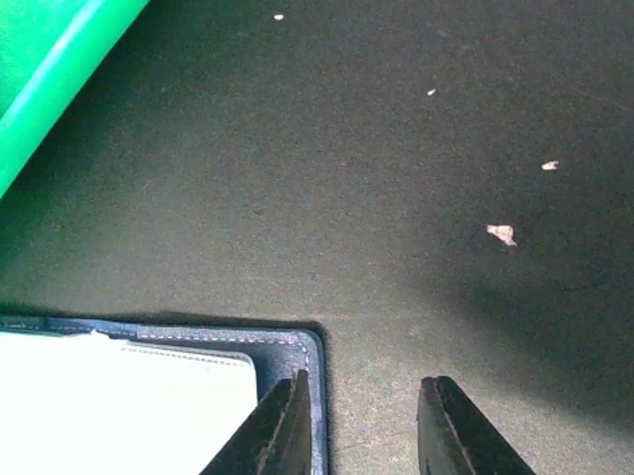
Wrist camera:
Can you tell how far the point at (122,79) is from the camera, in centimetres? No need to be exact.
16
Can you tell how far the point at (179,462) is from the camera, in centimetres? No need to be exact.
16
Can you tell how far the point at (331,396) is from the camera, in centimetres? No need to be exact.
14
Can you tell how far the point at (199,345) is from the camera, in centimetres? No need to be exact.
15
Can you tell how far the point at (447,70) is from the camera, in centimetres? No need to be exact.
12
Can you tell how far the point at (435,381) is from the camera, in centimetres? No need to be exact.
9
